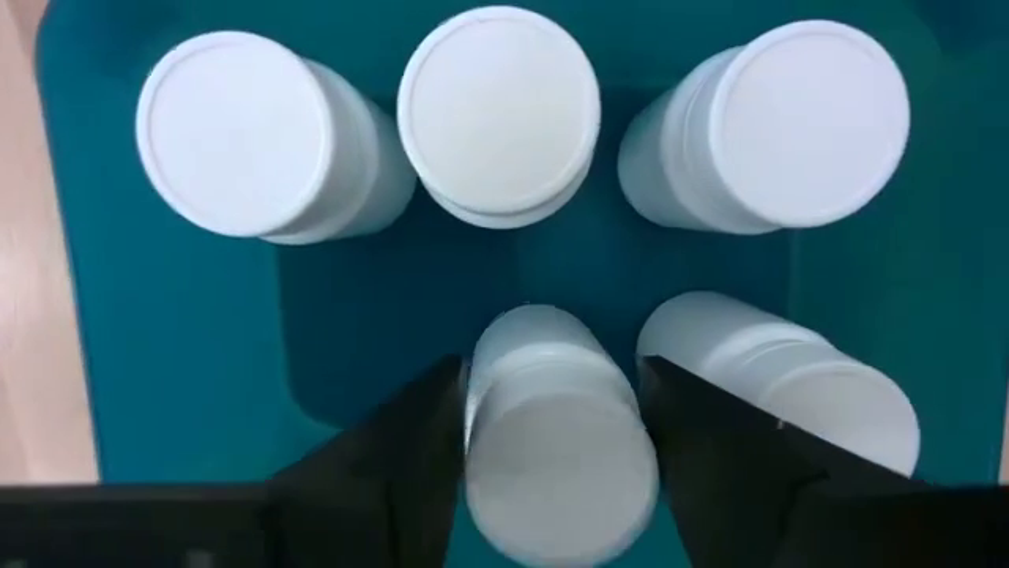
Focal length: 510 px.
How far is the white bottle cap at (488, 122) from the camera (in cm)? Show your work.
Physical size ≈ 3.4 cm
Edge pixels: (415, 165), (588, 64)
Size in the image = √((588 − 415)² + (165 − 64)²) = 200 px
Depth = focal length × physical size / size in the image = 510 × 3.4 / 200 = 8.7 cm
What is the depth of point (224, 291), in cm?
14.2
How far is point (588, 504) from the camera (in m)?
0.093
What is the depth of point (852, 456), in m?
0.064
